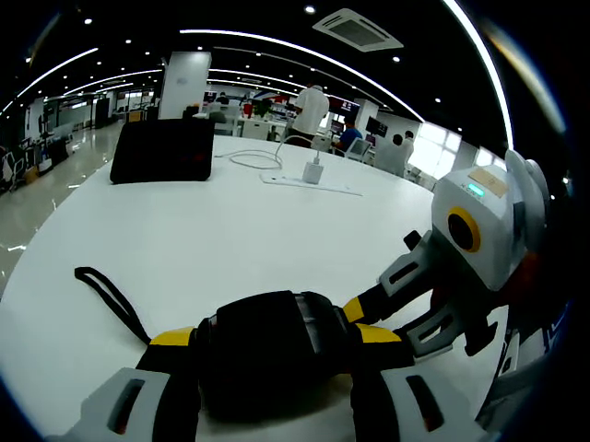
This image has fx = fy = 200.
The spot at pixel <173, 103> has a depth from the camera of 382 centimetres.
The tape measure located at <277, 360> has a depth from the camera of 6 centimetres.
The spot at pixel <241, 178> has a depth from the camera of 42 centimetres.
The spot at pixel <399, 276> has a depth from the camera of 14 centimetres.
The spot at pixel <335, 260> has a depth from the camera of 25 centimetres.
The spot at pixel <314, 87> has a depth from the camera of 245 centimetres.
